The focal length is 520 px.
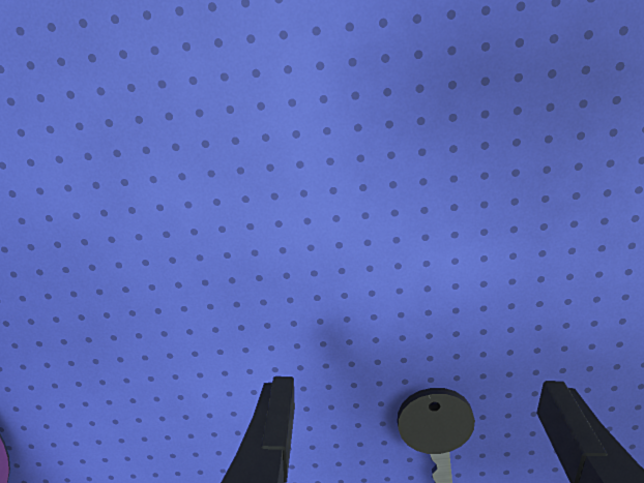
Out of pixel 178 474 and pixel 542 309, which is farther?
pixel 178 474

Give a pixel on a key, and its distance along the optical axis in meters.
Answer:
(436, 428), 0.179 meters

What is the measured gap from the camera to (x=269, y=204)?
15.4 centimetres

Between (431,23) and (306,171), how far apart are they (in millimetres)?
51

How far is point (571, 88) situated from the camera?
139 mm

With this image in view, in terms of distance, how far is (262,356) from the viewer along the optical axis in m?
0.174

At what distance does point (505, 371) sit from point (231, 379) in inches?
3.64

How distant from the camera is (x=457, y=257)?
158 mm

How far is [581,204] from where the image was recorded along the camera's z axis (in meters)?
0.151

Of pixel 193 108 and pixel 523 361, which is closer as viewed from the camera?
pixel 193 108

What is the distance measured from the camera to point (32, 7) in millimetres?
136

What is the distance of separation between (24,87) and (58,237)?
0.044 m

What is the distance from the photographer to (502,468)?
0.189 m

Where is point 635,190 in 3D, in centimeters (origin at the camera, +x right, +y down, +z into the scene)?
(8.9, -1.4, 14.9)

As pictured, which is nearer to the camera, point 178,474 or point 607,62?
point 607,62

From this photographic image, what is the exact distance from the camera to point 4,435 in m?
0.191

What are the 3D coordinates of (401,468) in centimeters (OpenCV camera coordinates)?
(2.9, 8.3, 19.1)

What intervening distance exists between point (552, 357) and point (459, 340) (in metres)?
0.031
